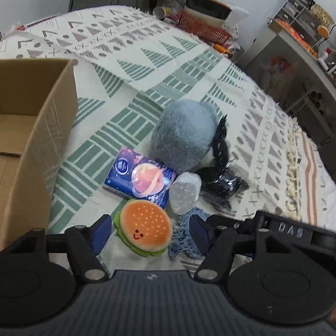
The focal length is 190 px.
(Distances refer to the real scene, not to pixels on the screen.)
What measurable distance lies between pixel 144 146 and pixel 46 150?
0.451ft

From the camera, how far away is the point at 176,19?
0.623m

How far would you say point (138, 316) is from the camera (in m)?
0.041

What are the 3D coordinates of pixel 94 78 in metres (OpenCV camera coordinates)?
(-0.116, -0.146, 0.273)

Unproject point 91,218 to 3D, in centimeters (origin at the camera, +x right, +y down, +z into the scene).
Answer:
(-7.8, 5.3, 18.3)

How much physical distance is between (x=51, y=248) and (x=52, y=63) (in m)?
0.182

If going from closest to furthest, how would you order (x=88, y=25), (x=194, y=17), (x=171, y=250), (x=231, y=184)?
1. (x=171, y=250)
2. (x=231, y=184)
3. (x=88, y=25)
4. (x=194, y=17)

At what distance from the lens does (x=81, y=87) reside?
263mm

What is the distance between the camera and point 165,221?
0.187 meters

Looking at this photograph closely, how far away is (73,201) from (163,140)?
4.66 inches

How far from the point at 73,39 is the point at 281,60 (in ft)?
2.840

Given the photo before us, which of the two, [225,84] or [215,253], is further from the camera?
[225,84]

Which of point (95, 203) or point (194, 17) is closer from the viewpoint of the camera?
point (95, 203)

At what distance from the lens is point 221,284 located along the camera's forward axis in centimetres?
5.7

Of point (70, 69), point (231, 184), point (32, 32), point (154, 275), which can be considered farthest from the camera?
point (32, 32)

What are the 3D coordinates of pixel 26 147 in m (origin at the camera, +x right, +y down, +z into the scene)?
(-0.091, -0.014, 0.099)

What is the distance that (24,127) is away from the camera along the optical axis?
0.646ft

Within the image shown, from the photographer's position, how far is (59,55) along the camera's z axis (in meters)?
0.269

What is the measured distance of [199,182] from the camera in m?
0.214

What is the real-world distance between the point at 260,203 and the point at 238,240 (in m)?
0.235

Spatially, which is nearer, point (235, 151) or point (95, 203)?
point (95, 203)

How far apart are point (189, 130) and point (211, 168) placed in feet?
0.215

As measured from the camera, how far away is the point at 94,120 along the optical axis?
0.810 ft
